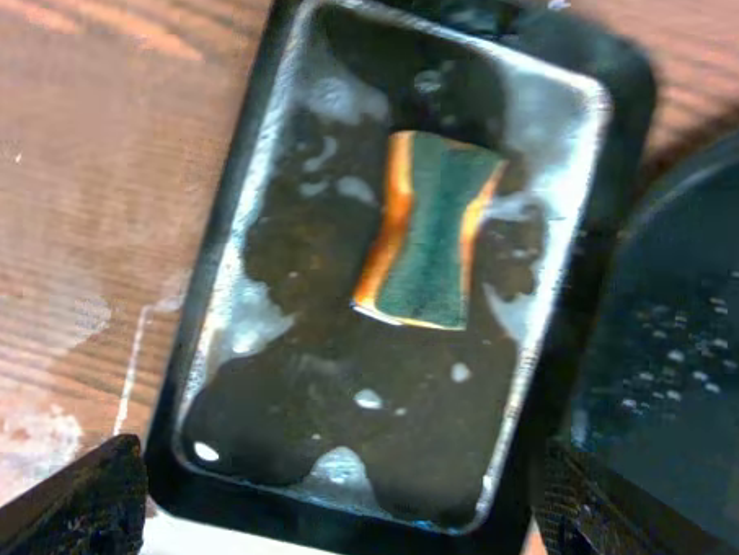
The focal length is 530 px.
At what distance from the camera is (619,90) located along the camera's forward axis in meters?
0.276

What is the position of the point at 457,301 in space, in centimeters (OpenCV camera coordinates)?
(4.1, 1.1, 25.5)

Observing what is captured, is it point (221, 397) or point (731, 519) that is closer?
point (221, 397)

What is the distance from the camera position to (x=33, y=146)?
249 mm

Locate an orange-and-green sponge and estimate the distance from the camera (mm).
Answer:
[433,227], 250 mm

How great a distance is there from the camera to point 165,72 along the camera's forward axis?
25.8 centimetres

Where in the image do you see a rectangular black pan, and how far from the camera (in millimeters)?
[230,227], 259 millimeters

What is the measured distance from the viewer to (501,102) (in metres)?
0.281

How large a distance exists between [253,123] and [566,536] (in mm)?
218

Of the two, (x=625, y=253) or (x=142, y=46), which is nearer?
(x=142, y=46)

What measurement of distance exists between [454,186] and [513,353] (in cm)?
9.9

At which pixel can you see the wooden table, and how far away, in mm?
(28, 327), 253 mm

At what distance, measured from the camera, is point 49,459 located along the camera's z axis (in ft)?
0.845

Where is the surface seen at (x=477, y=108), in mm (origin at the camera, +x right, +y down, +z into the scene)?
(56, -88, 279)

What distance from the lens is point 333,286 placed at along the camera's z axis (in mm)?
271

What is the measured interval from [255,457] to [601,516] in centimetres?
22.3

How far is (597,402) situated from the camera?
0.976 ft

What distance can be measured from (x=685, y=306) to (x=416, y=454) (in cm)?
17.1

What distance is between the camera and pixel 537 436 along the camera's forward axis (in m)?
0.273
